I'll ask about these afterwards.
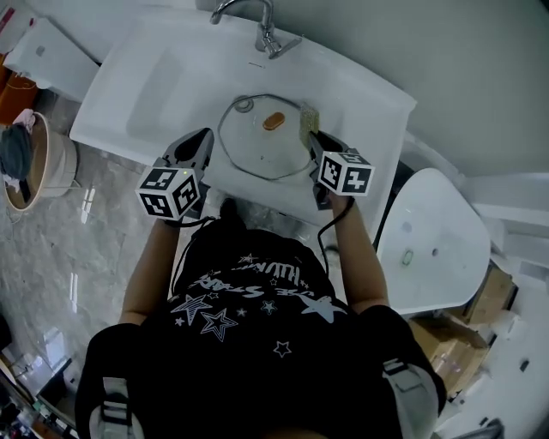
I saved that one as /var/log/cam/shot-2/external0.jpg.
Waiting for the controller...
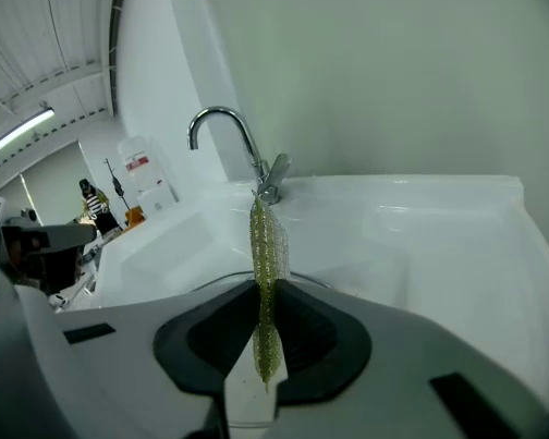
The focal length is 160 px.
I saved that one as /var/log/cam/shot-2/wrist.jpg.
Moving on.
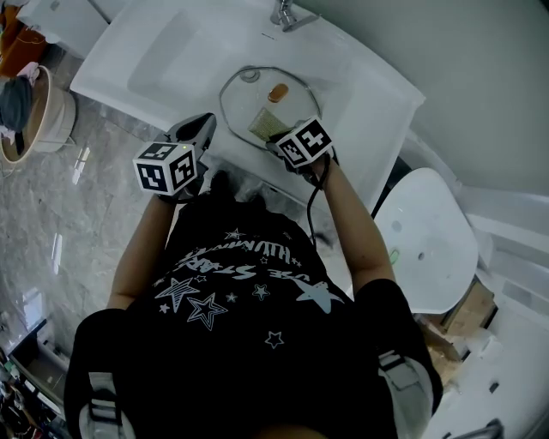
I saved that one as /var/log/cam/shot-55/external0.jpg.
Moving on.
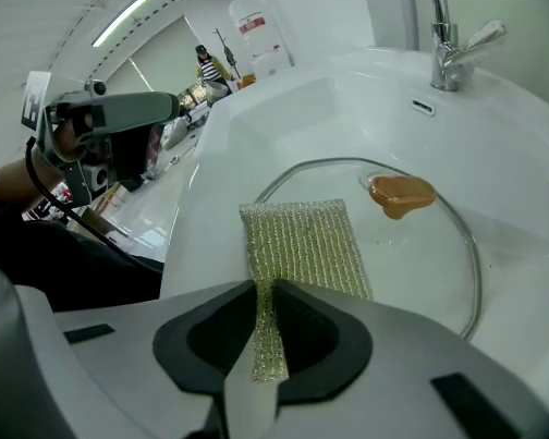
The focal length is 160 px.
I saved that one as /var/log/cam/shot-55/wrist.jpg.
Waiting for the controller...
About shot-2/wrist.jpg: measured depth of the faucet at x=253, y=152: 35.4 cm
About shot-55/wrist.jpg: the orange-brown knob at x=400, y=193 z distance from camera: 13.2 cm
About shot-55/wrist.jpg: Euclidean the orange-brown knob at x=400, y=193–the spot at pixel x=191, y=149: 340.9 cm
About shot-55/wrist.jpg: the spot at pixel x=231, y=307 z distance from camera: 8.1 cm
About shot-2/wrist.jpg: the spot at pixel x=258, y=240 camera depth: 11.7 cm
